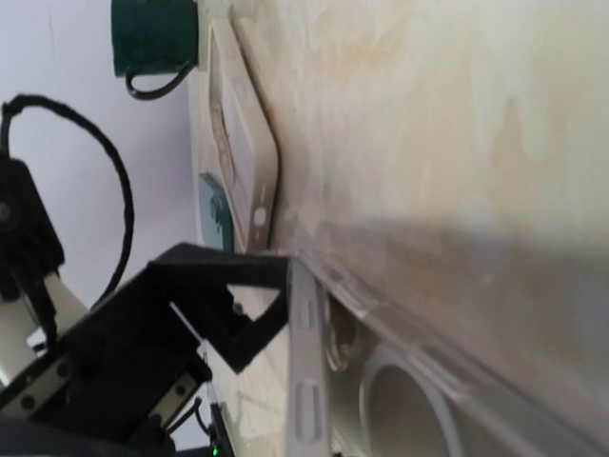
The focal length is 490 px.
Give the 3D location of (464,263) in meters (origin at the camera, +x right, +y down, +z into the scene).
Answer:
(0.034, 0.007, 0.096)

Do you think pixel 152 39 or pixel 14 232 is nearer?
pixel 14 232

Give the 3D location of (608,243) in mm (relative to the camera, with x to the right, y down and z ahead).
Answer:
(44, 2, 62)

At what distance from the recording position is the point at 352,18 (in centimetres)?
13.3

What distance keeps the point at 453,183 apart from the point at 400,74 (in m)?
0.033

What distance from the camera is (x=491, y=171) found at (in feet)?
0.281

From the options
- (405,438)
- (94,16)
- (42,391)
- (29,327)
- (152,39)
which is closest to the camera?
(405,438)

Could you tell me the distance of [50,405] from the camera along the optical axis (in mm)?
176

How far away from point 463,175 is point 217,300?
0.154 meters

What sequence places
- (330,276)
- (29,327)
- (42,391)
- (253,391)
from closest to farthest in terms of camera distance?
(330,276)
(42,391)
(29,327)
(253,391)

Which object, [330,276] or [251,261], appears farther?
[251,261]

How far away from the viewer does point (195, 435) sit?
0.763 meters

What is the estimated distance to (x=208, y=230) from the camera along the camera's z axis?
17.01 inches

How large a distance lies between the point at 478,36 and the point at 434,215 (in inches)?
1.55

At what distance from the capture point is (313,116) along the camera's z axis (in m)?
0.172

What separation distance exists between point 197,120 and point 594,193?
492 millimetres

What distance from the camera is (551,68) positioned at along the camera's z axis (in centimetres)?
6.9

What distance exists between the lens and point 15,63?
565 millimetres

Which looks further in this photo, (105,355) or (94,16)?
(94,16)

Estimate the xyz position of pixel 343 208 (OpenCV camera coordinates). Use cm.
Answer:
(1.4, -0.6, 15.4)

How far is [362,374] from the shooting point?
14.7 centimetres

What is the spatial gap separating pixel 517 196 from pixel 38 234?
17.3 cm

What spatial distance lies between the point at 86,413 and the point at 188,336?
6.6 cm
